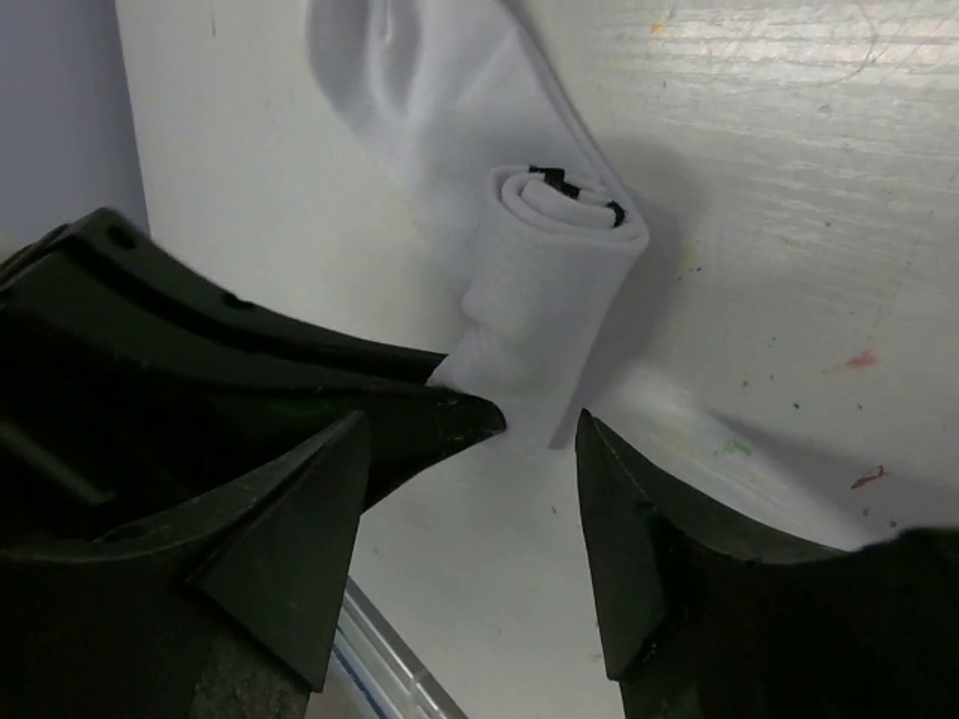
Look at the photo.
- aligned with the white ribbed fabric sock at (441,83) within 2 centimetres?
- no
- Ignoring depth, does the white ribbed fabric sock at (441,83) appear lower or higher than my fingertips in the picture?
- The white ribbed fabric sock at (441,83) is higher in the picture.
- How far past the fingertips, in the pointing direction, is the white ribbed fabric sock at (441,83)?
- 12.6 centimetres ahead.
